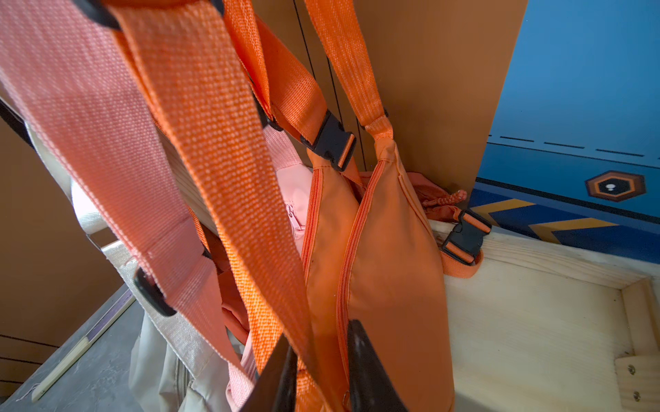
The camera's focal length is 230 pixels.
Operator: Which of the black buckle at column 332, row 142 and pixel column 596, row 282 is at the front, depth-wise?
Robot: black buckle at column 332, row 142
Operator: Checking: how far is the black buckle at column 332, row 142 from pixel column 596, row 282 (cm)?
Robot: 37.1
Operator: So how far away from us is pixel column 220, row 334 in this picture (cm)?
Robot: 14.8
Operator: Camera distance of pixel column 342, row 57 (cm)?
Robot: 17.0
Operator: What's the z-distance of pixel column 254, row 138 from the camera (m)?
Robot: 0.068
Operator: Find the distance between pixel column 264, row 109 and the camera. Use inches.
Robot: 7.1
